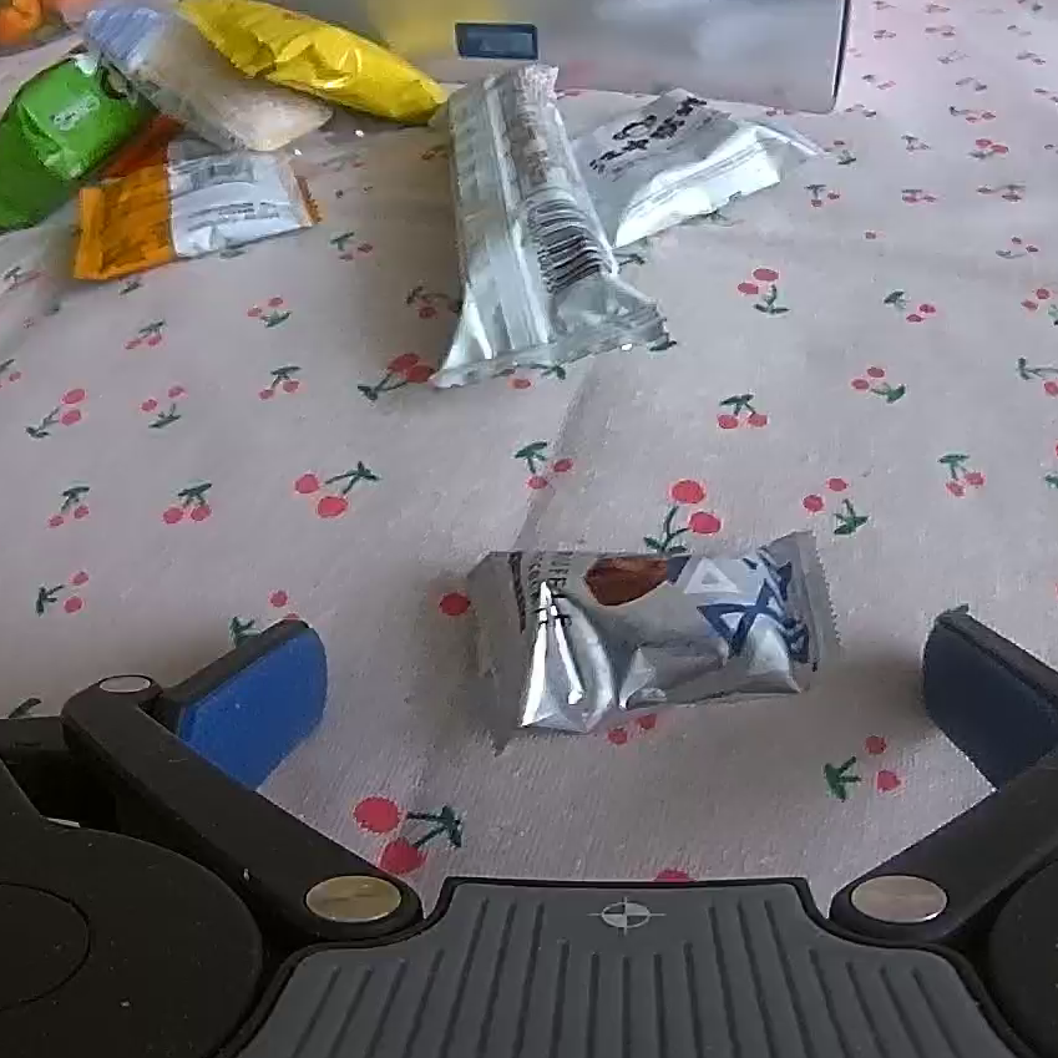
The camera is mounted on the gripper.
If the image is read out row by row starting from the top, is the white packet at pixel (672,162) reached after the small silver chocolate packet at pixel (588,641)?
No
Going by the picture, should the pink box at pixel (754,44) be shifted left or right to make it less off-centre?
Left
